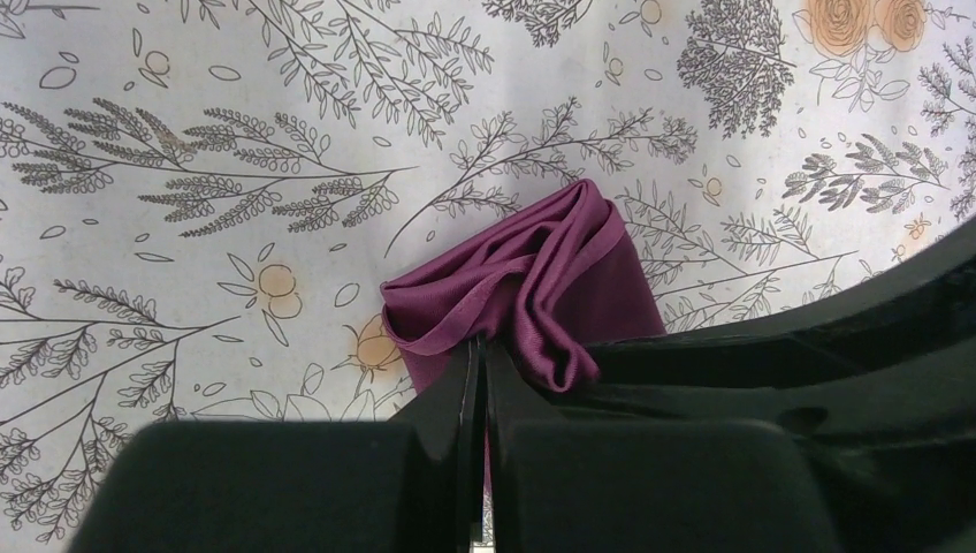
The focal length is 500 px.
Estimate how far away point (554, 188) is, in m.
0.18
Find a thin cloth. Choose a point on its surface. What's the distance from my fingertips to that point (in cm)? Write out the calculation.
Where the fingertips would meet: pixel (483, 344), depth ≈ 14.9 cm
Thin cloth: pixel (540, 285), depth ≈ 14.8 cm
Ahead = object depth - fingertip depth = 14.8 - 14.9 = -0.1 cm
Right of the fingertips ≈ 1.7 cm
Down from the fingertips ≈ -1.8 cm
Straight-line distance = √(ahead² + right² + down²) = √((-0.1)² + 1.7² + (-1.8)²) = 2.5 cm
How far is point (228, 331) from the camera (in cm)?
14.9
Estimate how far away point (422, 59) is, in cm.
15.8
